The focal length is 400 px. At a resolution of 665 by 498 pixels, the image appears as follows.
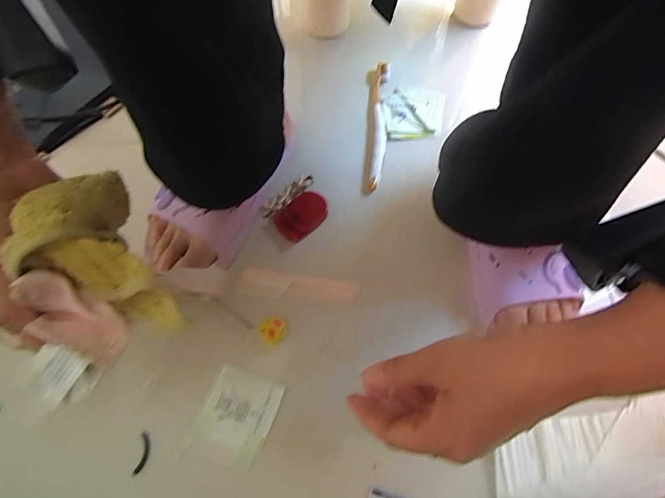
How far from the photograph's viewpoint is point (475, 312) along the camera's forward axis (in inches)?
14.45

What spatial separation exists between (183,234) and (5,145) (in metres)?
0.156

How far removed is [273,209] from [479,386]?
11.05 inches

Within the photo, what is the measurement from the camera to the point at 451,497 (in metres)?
0.313

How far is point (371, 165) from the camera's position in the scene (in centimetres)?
44.0

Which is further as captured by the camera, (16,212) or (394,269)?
(394,269)

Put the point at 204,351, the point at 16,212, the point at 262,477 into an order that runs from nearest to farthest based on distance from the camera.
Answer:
the point at 16,212
the point at 262,477
the point at 204,351

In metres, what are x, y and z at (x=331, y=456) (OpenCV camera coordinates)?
(-0.001, 0.174, 0.331)

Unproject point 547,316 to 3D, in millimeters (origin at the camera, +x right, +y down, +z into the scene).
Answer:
(190, 59, 349)

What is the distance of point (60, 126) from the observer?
44.7cm

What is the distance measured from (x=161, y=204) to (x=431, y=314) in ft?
0.901

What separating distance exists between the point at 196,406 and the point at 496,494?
0.256 metres

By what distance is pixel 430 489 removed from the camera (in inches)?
12.46

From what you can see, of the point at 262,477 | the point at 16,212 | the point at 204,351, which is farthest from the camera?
the point at 204,351

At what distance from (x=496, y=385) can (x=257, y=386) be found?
21.8 cm

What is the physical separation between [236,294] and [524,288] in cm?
26.0

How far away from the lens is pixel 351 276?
389 mm

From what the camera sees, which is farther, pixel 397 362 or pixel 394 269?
pixel 394 269

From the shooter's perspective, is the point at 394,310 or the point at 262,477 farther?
the point at 394,310

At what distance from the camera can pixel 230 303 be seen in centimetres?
37.1

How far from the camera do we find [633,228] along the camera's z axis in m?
0.212

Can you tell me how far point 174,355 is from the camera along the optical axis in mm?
354

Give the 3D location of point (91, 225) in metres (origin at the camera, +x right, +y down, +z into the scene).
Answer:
(-0.140, -0.014, 0.229)
